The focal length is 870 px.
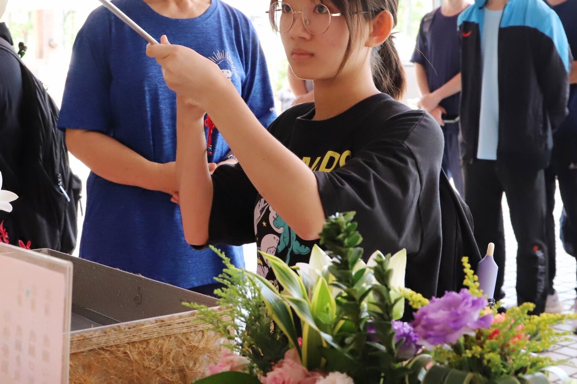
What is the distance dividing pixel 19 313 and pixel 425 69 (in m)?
3.74

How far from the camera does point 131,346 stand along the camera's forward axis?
0.88 m

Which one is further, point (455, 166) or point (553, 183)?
point (455, 166)

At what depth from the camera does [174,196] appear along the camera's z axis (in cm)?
143

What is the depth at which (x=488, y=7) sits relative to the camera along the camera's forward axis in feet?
10.6

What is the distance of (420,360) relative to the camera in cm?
68

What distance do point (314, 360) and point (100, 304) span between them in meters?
0.49

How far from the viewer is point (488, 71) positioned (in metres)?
3.24

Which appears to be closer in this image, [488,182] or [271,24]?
[271,24]

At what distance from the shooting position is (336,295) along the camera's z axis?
0.73 m

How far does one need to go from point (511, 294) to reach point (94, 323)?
3.14 m

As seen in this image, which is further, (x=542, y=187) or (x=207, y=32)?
(x=542, y=187)

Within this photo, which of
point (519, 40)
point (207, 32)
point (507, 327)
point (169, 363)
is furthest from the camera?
point (519, 40)

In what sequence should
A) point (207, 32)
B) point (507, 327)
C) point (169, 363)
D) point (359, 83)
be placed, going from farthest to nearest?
point (207, 32) → point (359, 83) → point (169, 363) → point (507, 327)

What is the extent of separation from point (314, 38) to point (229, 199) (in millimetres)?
258

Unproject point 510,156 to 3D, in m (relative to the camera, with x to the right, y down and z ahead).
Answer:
(0.80, -0.13, 3.24)

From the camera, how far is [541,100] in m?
3.16

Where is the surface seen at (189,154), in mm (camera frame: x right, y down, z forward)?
(-129, -48, 1127)

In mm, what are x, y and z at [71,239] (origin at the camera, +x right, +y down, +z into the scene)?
(-447, 99, 1771)

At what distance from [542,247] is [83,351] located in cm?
272

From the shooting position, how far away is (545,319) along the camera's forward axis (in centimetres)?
66

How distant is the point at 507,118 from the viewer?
3191mm

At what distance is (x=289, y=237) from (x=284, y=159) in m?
0.25
